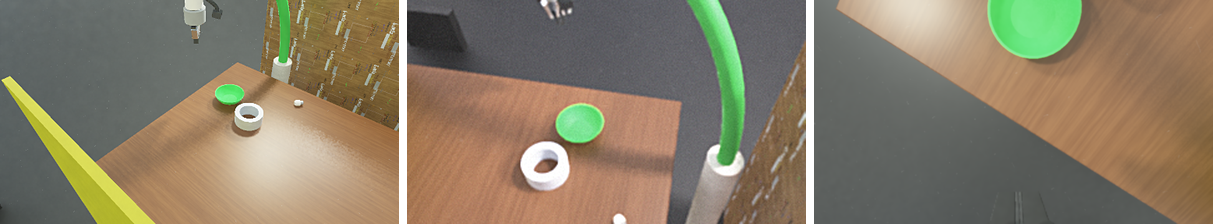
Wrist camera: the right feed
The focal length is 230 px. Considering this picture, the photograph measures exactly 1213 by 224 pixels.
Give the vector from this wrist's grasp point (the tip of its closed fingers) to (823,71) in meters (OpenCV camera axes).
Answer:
(-0.865, -0.232, 0.910)

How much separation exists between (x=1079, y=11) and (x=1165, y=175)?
0.320 meters

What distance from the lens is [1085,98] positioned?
36.8 centimetres

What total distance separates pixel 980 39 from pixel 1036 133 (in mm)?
178

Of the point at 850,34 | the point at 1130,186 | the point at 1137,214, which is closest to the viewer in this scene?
the point at 1130,186

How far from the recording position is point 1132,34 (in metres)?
0.342

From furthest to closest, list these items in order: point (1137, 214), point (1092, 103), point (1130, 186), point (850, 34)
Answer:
point (1137, 214) → point (850, 34) → point (1130, 186) → point (1092, 103)

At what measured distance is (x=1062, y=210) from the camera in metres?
1.168

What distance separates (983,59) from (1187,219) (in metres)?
0.469

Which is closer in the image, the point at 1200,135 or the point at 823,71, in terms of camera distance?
the point at 1200,135

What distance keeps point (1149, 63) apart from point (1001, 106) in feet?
0.793

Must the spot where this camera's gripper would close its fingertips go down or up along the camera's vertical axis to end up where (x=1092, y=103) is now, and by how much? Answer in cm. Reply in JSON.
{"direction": "up", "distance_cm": 6.4}

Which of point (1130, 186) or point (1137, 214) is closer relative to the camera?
point (1130, 186)

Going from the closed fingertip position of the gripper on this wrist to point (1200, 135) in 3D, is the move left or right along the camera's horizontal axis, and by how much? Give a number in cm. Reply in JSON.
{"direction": "right", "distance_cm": 30.9}

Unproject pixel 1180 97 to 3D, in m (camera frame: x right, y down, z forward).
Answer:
(0.268, -0.023, 0.363)

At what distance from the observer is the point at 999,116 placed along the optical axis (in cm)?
105.4

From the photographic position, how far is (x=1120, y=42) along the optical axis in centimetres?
34.5

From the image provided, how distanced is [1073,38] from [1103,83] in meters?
0.086

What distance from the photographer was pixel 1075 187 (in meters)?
1.134

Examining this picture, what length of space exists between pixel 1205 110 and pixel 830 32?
1.313 m

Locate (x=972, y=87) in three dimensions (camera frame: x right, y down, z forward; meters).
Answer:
(-0.067, -0.041, 0.370)

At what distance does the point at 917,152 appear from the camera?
1.113 metres

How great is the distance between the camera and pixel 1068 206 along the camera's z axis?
1162 mm

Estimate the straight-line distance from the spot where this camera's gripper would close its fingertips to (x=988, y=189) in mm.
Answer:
1098

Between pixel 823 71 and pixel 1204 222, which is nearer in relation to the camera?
pixel 1204 222

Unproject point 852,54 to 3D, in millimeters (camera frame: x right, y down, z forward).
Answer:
(-715, -256, 1005)

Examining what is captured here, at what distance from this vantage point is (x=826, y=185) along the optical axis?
1.178 m
